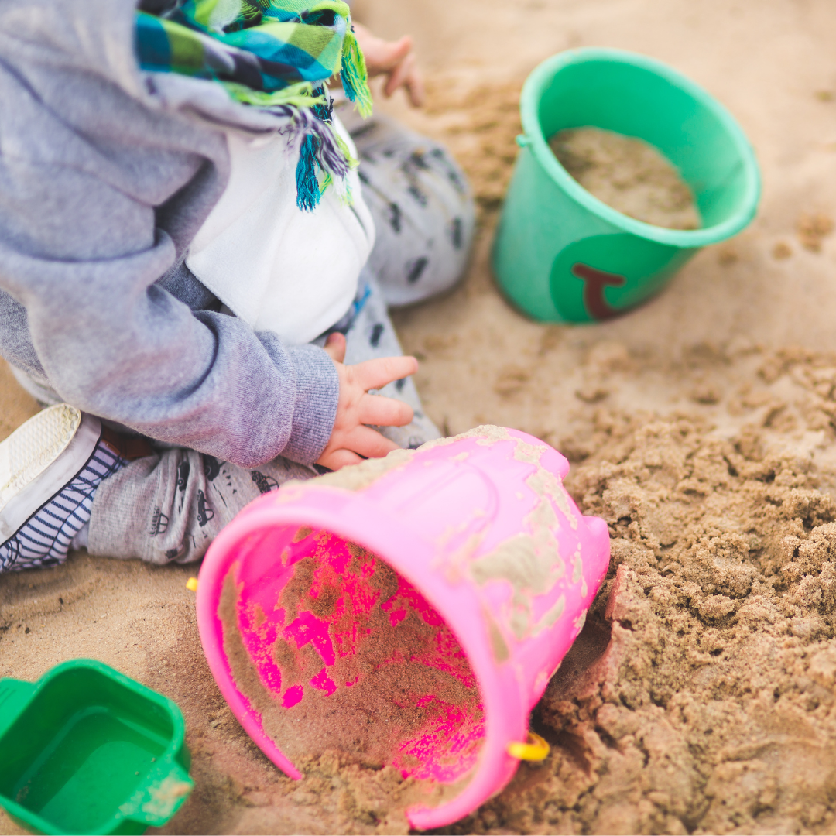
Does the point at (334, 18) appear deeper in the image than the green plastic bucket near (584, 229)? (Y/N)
N
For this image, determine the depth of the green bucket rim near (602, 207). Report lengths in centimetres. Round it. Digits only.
60
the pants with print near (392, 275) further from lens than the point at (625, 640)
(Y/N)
Y
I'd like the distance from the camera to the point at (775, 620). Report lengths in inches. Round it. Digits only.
20
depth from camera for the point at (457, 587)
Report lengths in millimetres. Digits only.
420
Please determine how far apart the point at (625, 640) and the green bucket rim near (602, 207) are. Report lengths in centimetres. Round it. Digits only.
26
